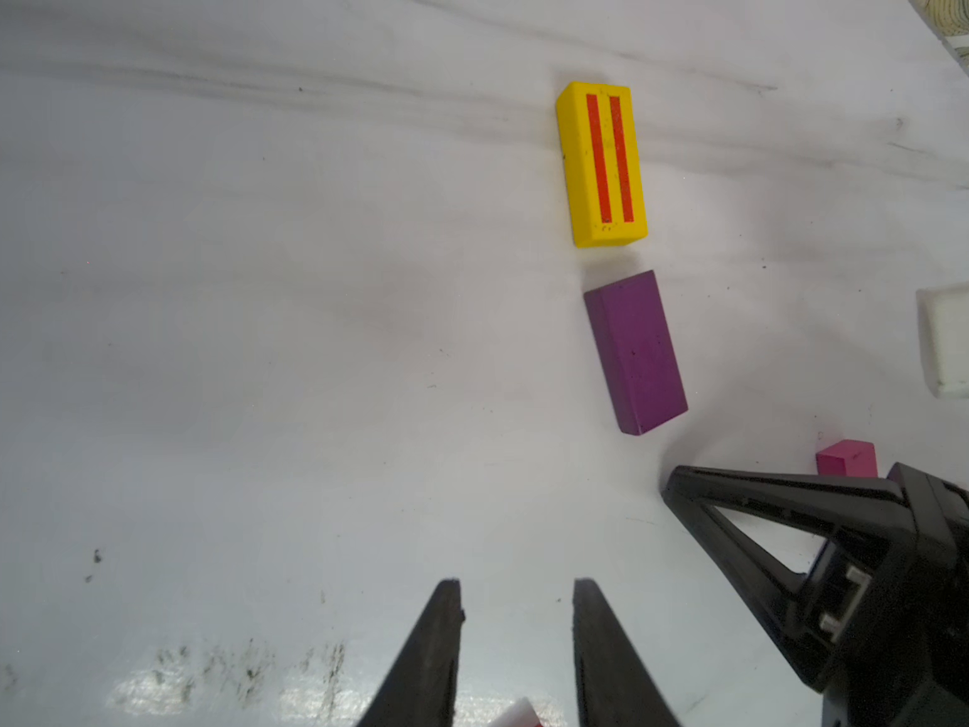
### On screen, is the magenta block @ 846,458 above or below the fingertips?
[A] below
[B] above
B

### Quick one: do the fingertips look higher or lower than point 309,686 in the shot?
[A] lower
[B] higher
B

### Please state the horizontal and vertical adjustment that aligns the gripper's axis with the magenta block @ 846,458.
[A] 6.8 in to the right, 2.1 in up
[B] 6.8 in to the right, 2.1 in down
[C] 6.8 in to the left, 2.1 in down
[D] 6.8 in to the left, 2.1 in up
B

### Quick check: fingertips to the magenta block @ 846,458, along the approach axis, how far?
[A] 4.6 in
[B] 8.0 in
A

